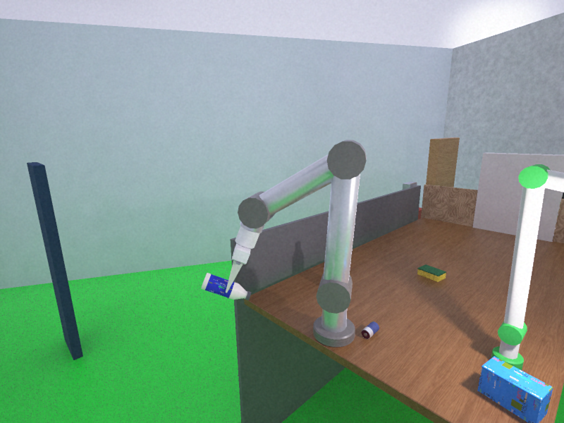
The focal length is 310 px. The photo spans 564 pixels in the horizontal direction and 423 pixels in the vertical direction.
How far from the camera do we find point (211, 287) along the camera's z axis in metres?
1.074

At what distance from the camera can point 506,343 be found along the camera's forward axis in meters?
0.870

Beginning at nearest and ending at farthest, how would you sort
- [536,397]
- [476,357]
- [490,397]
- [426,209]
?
[536,397] < [490,397] < [476,357] < [426,209]

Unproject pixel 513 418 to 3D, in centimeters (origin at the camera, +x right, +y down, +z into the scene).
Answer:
(54.0, 48.3, 73.1)

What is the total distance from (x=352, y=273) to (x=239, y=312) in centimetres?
55.9

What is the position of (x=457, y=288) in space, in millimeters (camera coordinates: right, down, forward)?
(747, 328, 1330)

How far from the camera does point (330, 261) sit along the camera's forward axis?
94.6cm

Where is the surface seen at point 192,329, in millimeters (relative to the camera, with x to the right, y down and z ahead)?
(-713, 936, 2484)

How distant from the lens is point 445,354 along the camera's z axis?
94.0cm

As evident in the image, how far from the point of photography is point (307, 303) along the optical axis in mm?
1235

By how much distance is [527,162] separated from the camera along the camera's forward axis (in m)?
1.870

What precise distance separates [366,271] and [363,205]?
493mm

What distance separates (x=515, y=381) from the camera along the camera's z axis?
0.741m

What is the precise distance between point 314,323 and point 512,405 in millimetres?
539

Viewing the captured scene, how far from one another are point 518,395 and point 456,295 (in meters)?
0.581

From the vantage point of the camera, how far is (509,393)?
744 mm

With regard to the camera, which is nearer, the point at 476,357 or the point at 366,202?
the point at 476,357

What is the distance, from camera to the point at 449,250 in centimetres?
174.8

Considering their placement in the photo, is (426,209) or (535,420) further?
(426,209)

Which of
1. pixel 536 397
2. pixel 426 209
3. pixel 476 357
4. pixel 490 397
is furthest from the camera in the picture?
pixel 426 209

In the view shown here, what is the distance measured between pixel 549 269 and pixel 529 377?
1.016 metres

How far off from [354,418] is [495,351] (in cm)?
109.0

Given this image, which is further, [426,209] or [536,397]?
[426,209]
